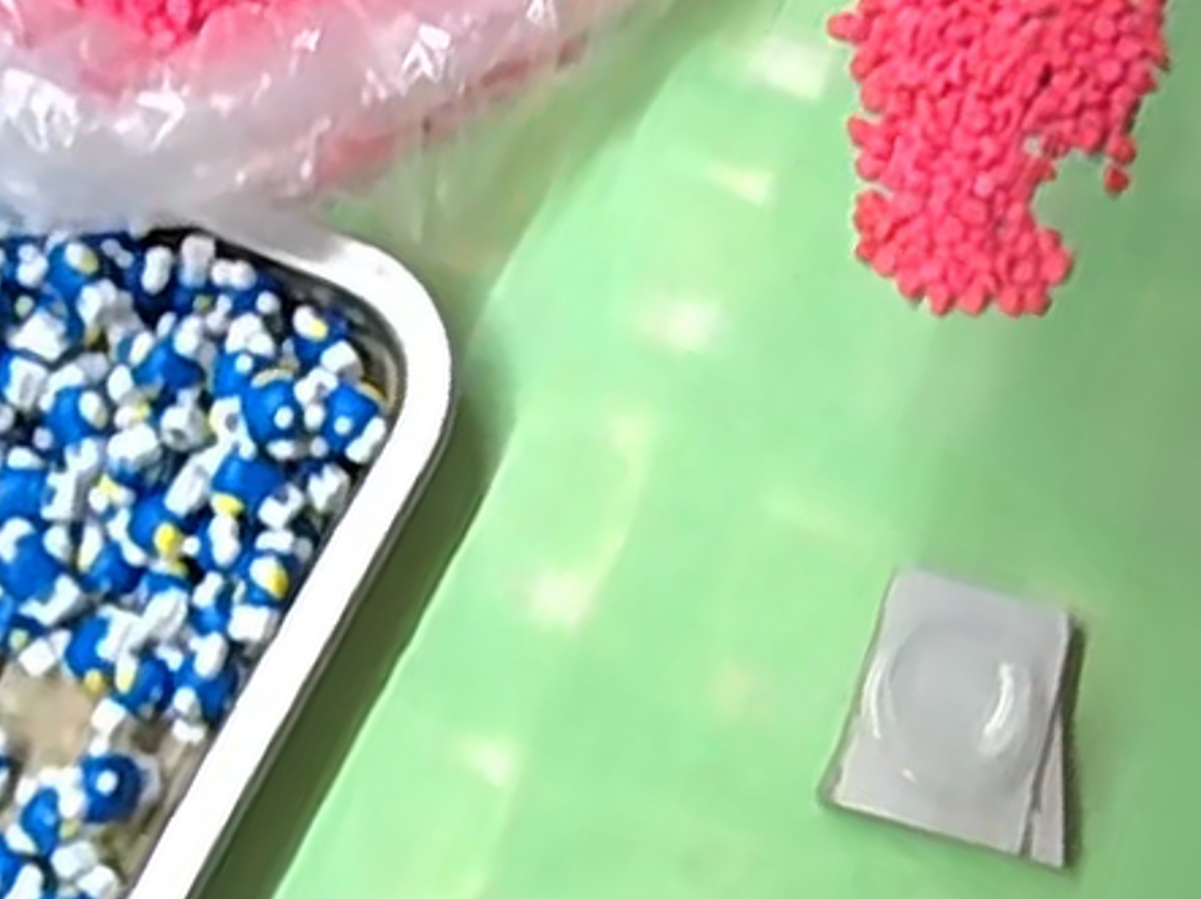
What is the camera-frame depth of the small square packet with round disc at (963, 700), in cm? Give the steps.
Opposite edges: (822, 779), (1072, 850)
Real size across the line of sight ≈ 5.4 cm
Size in pixels = √((1072 − 822)² + (850 − 779)²) = 260 px
Focal length ≈ 1590 px
Distance from the camera = focal length × real size / size in pixels = 1590 × 5.4 / 260 = 33.0 cm
